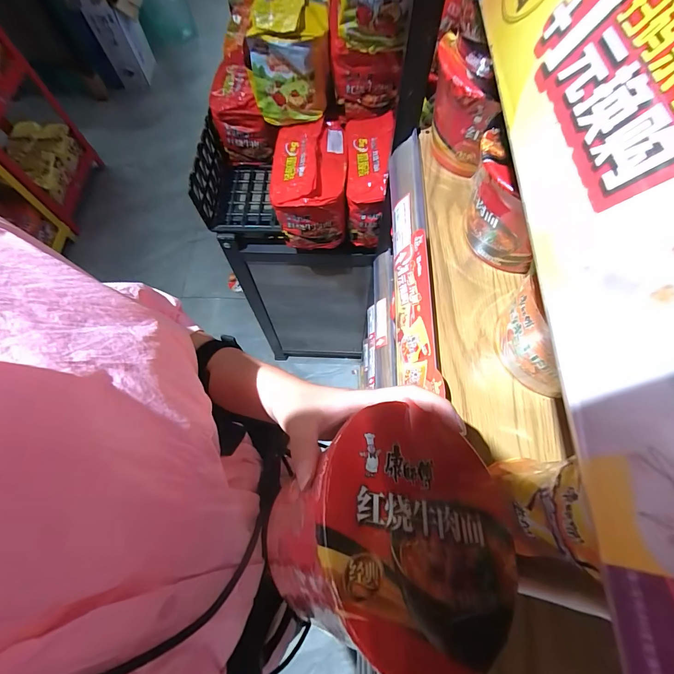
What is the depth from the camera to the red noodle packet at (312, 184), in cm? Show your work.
Edge pixels: (310, 122), (306, 250)
Actual span parallel to the image plane ≈ 25.1 cm
Span in pixels = √((310 − 306)² + (250 − 122)²) = 128 px
Focal length ≈ 350 px
Distance = focal length × actual span / span in pixels = 350 × 25.1 / 128 = 68.6 cm
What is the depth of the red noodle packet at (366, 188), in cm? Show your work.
Edge pixels: (370, 117), (369, 248)
Actual span parallel to the image plane ≈ 25.5 cm
Span in pixels = √((370 − 369)² + (248 − 117)²) = 131 px
Distance = focal length × actual span / span in pixels = 350 × 25.5 / 131 = 68.1 cm
